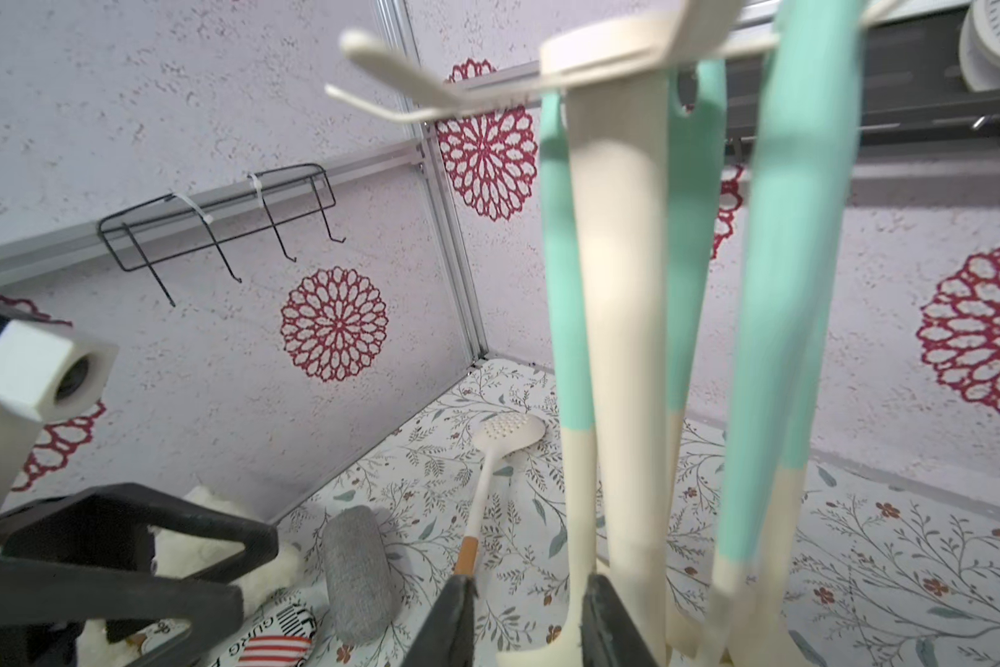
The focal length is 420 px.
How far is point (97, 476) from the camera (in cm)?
48.2
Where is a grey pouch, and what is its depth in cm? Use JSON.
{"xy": [358, 579], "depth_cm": 43.3}
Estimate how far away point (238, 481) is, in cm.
59.9
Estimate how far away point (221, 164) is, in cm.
50.9
